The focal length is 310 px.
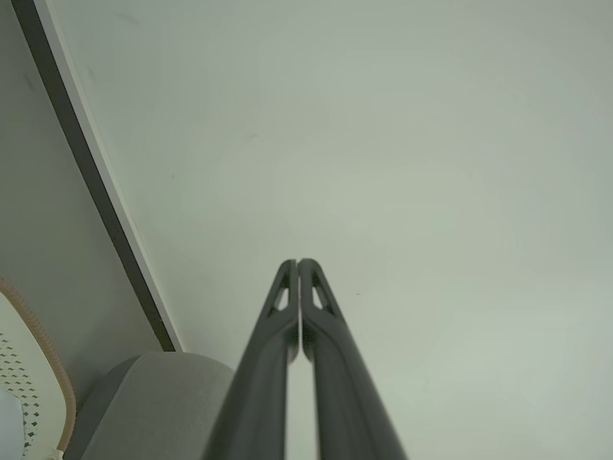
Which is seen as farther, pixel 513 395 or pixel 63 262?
pixel 513 395

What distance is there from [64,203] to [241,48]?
0.45m

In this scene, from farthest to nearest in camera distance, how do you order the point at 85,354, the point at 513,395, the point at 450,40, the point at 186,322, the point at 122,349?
the point at 513,395, the point at 186,322, the point at 122,349, the point at 85,354, the point at 450,40

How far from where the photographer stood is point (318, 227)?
2.287 feet

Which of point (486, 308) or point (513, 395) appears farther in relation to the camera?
point (513, 395)

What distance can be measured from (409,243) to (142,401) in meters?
0.64

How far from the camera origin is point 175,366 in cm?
62.9

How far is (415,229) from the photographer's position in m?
0.69

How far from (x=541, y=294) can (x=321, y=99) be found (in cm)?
72.2

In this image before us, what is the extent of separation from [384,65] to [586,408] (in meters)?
1.34

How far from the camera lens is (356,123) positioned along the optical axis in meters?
0.58

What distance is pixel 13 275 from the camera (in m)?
0.47

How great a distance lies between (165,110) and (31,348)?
0.44 meters

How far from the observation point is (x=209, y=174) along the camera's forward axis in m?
0.64

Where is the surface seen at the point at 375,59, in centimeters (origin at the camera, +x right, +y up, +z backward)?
(11.3, 28.3, -53.0)

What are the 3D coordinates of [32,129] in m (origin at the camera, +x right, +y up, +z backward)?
(-0.489, 0.181, -0.520)

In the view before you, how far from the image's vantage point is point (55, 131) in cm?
57.0

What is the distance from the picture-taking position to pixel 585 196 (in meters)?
0.65

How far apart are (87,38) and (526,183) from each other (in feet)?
2.81

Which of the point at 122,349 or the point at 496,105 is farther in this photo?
the point at 122,349

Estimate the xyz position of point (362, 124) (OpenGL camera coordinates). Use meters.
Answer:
(0.101, 0.193, -0.585)

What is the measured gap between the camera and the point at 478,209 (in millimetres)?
667

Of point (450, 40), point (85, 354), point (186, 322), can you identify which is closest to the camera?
point (450, 40)
